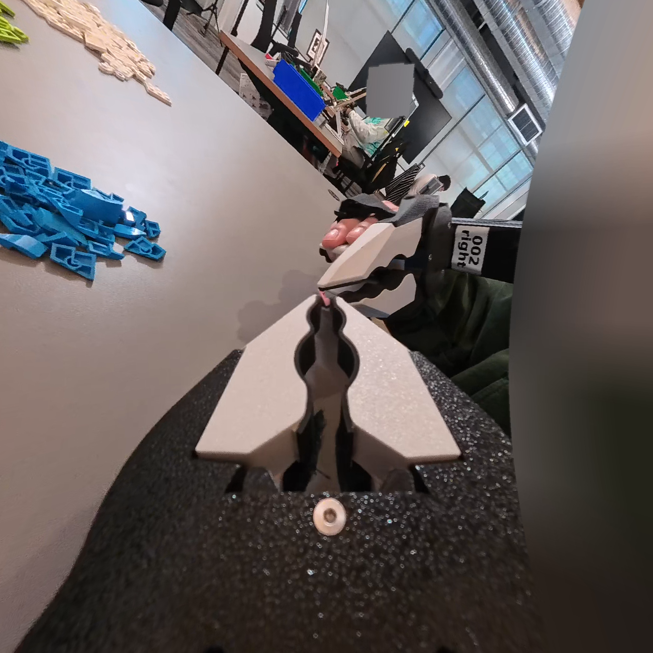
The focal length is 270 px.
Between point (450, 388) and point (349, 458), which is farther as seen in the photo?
point (349, 458)

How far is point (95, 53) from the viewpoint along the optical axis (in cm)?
27.3

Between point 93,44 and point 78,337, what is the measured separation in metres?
0.341

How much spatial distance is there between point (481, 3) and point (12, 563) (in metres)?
6.119

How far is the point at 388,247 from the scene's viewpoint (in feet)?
0.557

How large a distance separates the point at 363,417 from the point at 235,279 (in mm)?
172

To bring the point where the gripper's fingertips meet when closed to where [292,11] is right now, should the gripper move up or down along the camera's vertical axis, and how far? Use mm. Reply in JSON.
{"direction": "up", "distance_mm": 3295}

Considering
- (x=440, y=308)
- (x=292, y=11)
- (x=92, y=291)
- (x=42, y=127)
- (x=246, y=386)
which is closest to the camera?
(x=246, y=386)

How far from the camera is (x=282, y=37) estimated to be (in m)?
3.295

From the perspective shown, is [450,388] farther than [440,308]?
No

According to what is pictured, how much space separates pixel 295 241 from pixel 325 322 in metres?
0.123

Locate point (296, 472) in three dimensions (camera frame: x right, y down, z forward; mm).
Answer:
(-16, 80, 150)

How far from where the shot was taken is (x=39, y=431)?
94 mm

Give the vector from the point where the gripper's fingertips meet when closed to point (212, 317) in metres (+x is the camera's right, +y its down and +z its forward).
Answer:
(-0.073, 0.010, 0.022)

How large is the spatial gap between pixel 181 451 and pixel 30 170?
18.2 centimetres

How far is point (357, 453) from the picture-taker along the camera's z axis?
0.240ft

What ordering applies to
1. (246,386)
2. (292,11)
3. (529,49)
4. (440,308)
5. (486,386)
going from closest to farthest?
(246,386)
(486,386)
(440,308)
(292,11)
(529,49)

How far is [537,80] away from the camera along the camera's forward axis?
12.822 ft

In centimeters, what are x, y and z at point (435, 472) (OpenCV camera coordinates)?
(2.4, 3.2, 6.1)

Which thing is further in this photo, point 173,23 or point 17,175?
point 173,23

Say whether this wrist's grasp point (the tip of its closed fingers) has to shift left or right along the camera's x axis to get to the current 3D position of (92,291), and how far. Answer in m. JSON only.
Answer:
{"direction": "left", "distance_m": 0.115}

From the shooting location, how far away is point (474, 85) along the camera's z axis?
494.4cm

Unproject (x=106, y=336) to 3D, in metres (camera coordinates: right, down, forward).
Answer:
(-0.102, 0.005, 0.126)

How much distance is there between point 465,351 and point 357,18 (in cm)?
640.1

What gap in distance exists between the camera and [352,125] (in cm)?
249.0

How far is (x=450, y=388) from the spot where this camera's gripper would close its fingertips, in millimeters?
86

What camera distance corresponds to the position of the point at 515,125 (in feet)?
16.225
